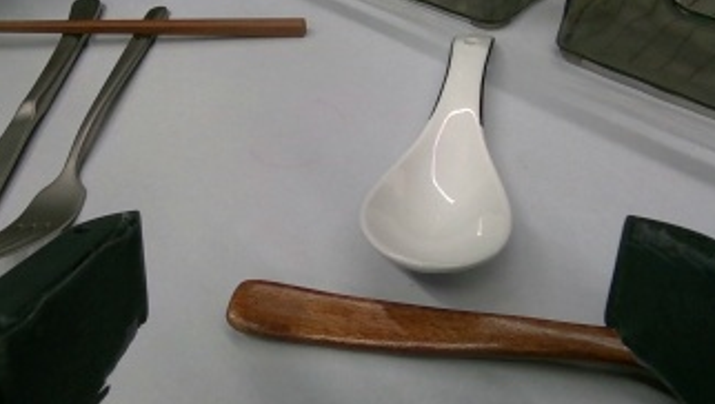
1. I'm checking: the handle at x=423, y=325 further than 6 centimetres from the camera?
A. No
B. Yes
B
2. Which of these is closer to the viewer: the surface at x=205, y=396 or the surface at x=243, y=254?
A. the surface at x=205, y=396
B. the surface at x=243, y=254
A
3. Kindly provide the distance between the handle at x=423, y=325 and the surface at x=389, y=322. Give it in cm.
0.9 centimetres
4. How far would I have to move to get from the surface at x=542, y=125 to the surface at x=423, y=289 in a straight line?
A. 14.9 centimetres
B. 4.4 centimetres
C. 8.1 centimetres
C
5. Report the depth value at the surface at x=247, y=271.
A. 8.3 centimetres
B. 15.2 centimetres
B
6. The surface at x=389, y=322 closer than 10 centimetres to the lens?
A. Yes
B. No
B
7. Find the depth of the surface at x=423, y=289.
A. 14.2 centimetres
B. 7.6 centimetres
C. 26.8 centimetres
A
